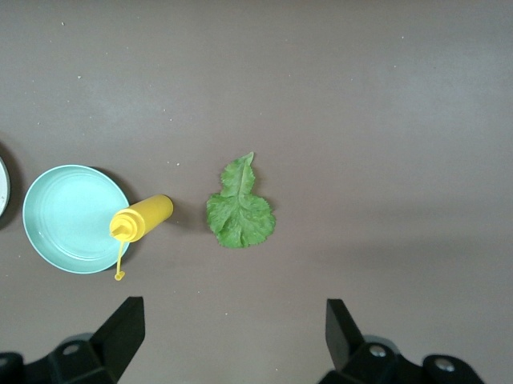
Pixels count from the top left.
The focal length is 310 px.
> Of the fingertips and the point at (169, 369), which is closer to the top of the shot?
The fingertips.
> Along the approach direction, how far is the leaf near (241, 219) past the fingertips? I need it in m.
About 0.383 m.
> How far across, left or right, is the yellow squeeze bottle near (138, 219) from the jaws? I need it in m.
Left by 0.148 m.
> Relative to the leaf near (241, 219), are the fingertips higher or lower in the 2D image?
Lower.
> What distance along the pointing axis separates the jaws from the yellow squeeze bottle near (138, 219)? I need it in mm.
About 253 mm.
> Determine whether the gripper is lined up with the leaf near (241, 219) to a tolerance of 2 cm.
No.
